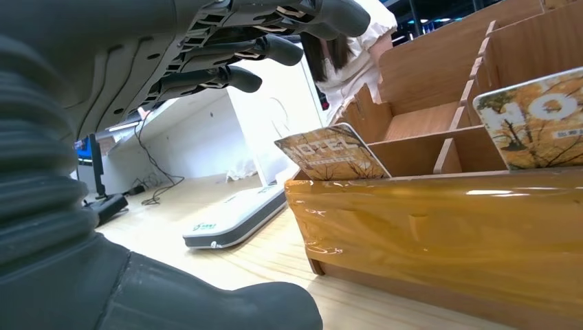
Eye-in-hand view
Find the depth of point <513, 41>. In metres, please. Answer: approximately 0.184m
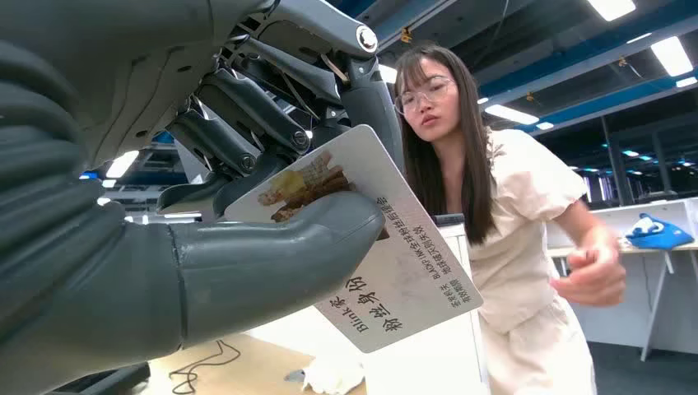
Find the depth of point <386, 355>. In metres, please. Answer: approximately 0.377m
